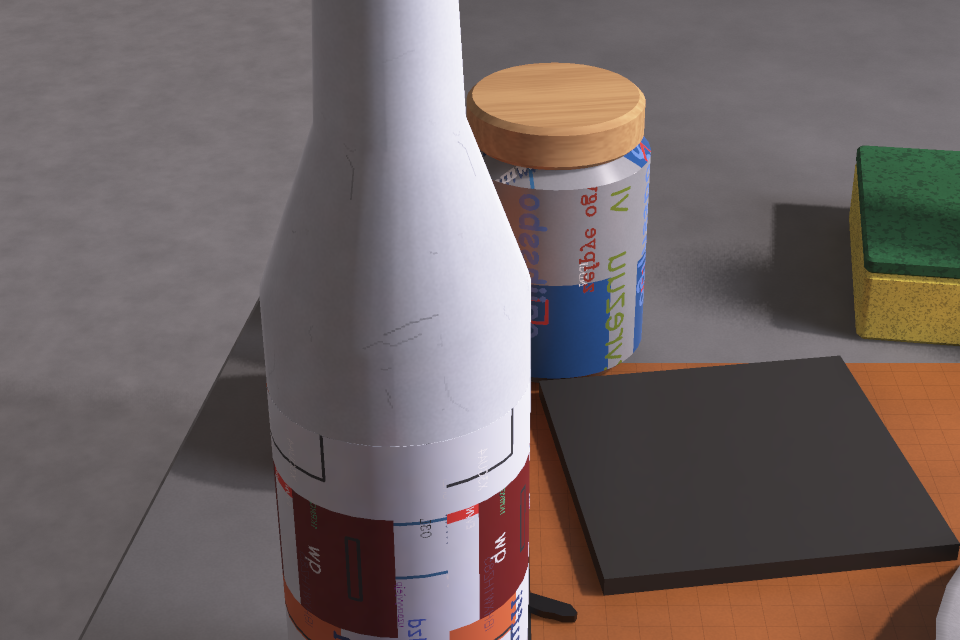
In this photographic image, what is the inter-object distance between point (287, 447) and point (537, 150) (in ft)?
0.645

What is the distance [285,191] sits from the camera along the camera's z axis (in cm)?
266.2

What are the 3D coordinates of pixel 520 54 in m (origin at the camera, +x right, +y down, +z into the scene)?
(0.021, -0.138, 0.858)

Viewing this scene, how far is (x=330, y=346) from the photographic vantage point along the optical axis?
1.121 ft

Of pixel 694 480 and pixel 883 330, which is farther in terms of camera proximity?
pixel 883 330

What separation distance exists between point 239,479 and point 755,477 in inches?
6.53

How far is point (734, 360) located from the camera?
59.7 centimetres

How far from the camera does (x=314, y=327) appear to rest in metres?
0.343

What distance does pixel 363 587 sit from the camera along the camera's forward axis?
1.219 feet

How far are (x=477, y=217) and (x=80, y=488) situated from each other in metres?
1.709

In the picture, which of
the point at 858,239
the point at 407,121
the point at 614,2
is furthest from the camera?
the point at 614,2

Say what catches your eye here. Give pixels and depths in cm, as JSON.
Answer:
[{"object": "jar", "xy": [571, 205], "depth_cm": 54.0}]

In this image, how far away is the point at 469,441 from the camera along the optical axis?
35.6cm

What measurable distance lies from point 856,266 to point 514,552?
291 millimetres

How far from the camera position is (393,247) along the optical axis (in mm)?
335

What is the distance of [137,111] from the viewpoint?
2946 millimetres

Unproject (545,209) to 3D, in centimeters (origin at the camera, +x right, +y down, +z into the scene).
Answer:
(2.1, -3.6, 54.1)

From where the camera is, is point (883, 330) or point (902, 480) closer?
point (902, 480)
